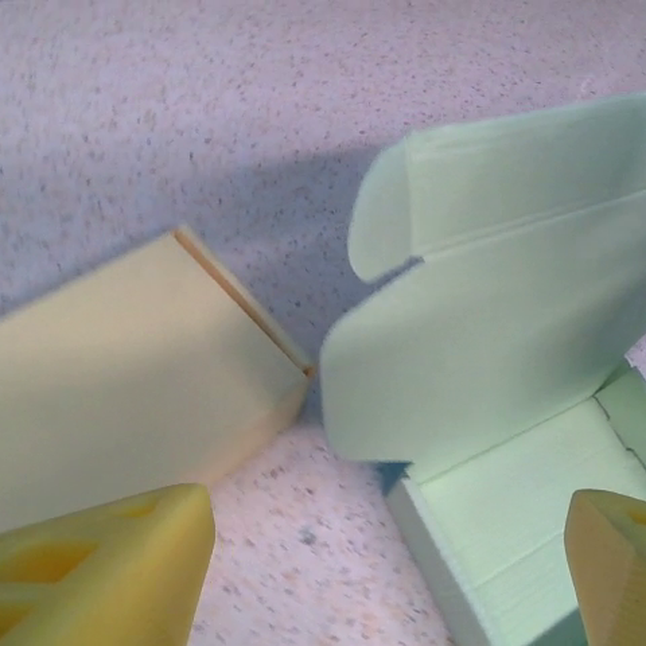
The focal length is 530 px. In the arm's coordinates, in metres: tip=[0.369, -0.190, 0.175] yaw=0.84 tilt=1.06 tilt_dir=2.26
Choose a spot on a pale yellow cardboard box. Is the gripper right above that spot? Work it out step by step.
Pale yellow cardboard box: at (100, 392)
Spot straight below the gripper: (292, 596)
Error right in the image ≈ -0.088 m
Error up in the image ≈ 0.066 m
Image right, in the arm's axes = (cos(yaw), sin(yaw)) = (cos(0.84), sin(0.84)) = (0.667, 0.745)
Image up, in the arm's axes = (-sin(yaw), cos(yaw)) = (-0.745, 0.667)
Move = error right × image right + error up × image up = -0.088 × (0.667, 0.745) + 0.066 × (-0.745, 0.667) = (-0.108, -0.022) m
New position = tip + move = (0.369, -0.190) + (-0.108, -0.022) = (0.261, -0.212) m
Length of the move = √((-0.108)² + (-0.022)²) = 0.110 m
Lined up (within 0.02 m)? 0.110 ≥ 0.02, so no
